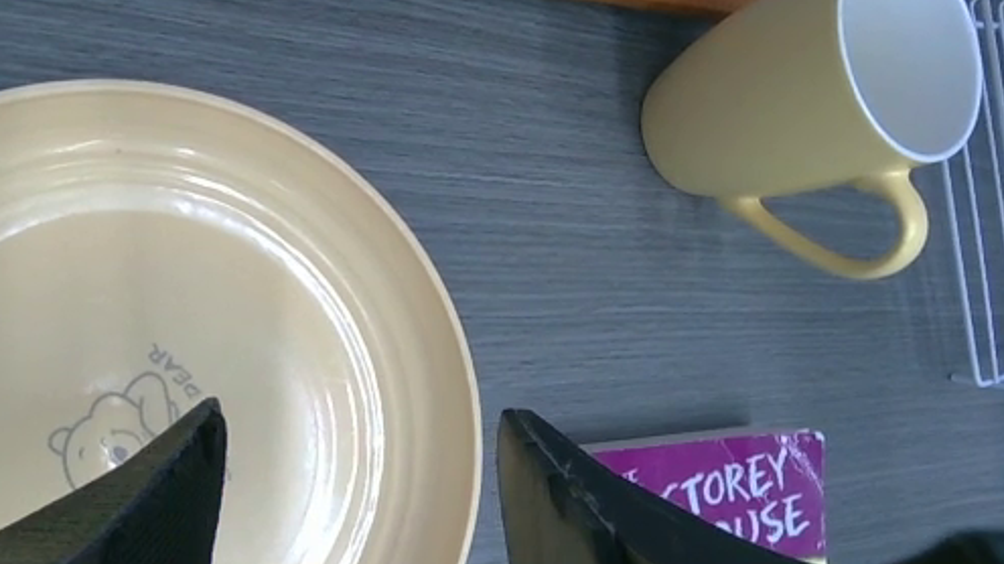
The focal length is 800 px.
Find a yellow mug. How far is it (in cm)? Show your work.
Pixel: (840, 80)
Opposite edges: (723, 22), (954, 154)
Size in pixels = √((954 − 723)² + (154 − 22)²) = 266 px
Real size ≈ 9.3 cm
Distance = focal length × real size ÷ size in pixels = 800 × 9.3 ÷ 266 = 28.0 cm
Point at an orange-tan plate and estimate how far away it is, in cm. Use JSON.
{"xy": [15, 287], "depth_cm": 21.5}
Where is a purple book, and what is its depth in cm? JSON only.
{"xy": [755, 481], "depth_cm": 32.5}
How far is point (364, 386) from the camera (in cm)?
25.2
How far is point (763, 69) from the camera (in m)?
0.280
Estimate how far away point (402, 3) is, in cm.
29.9
